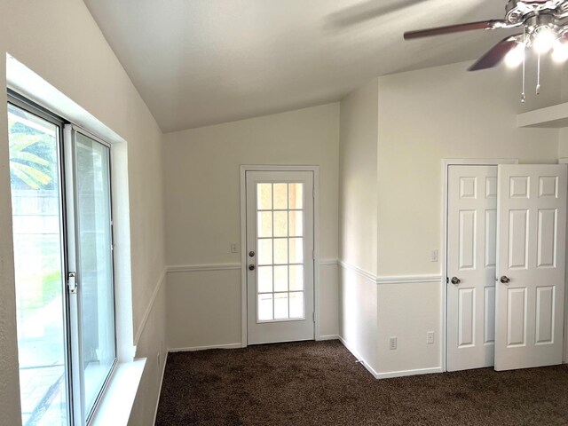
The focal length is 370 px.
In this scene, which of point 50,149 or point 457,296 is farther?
point 457,296

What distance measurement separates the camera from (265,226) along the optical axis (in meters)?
4.17

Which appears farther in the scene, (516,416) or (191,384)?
(191,384)

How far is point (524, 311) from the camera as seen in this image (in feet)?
11.5

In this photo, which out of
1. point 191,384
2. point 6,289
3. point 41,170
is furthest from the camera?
point 191,384

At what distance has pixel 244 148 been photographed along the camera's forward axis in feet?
13.3

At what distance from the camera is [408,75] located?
10.9 feet

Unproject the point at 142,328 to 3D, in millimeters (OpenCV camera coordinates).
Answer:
(-879, 719, 2322)

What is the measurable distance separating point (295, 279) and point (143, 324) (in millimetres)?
2172

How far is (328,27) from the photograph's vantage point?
1929 millimetres

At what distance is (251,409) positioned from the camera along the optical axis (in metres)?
2.90

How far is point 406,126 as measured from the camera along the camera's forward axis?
11.0ft

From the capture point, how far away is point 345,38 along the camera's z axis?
2.15 meters

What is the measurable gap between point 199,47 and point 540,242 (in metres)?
3.47

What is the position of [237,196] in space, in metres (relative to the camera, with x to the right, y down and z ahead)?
(-0.51, -0.18, 4.07)

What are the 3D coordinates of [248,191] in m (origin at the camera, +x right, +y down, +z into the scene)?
(-0.38, -0.24, 4.11)

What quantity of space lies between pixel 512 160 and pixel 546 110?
50 cm

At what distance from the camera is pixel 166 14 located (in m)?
1.39

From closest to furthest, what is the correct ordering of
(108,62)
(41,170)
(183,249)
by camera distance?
(41,170) → (108,62) → (183,249)

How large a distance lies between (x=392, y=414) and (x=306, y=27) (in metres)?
2.71

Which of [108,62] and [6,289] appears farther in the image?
[108,62]

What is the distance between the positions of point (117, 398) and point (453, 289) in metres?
2.91

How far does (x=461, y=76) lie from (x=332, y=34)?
6.38 feet
